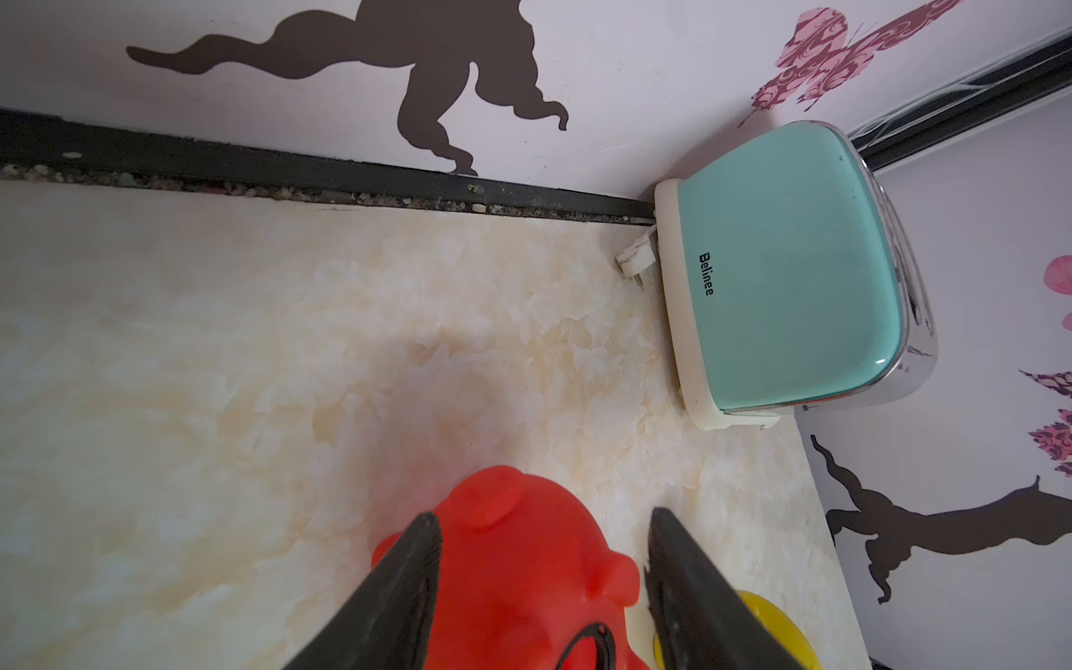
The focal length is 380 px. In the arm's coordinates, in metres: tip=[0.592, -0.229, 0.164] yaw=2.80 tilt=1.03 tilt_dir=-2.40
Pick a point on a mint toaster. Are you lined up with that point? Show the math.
Mint toaster: at (783, 272)
Going straight down, the gripper lands at: (376, 508)
Error right in the image ≈ 0.289 m
Error up in the image ≈ 0.177 m
Image right, in the arm's axes = (cos(yaw), sin(yaw)) = (cos(2.80), sin(2.80)) = (-0.942, 0.335)
Image up, in the arm's axes = (-sin(yaw), cos(yaw)) = (-0.335, -0.942)
Move = error right × image right + error up × image up = 0.289 × (-0.942, 0.335) + 0.177 × (-0.335, -0.942) = (-0.332, -0.070) m
Target = tip + move = (0.592, -0.229) + (-0.332, -0.070) = (0.260, -0.299) m
Length of the move = √((-0.332)² + (-0.070)²) = 0.339 m
Lined up (within 0.02 m)? 0.339 ≥ 0.02, so no
